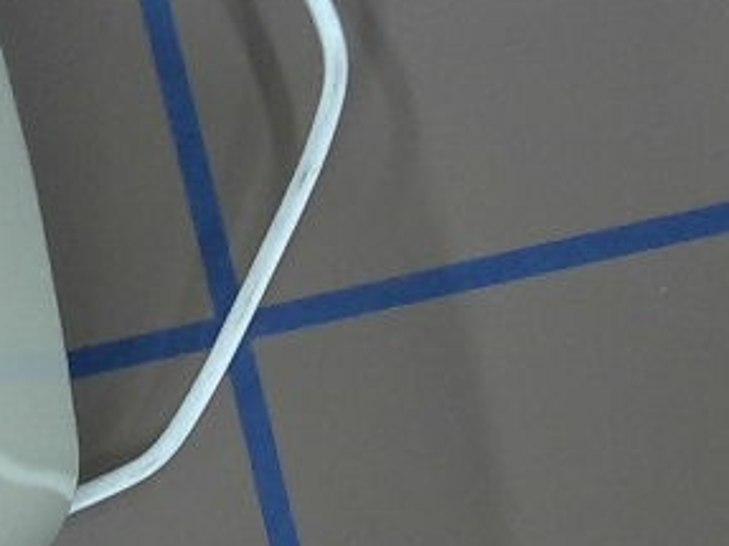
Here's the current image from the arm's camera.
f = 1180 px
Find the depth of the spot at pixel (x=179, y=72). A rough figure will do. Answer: 16 inches.
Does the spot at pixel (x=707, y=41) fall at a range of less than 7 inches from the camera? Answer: No.
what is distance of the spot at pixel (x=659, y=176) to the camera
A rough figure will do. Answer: 16 inches.
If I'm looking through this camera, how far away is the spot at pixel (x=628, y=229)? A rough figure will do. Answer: 16 inches.
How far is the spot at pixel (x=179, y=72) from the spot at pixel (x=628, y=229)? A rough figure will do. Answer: 6 inches.
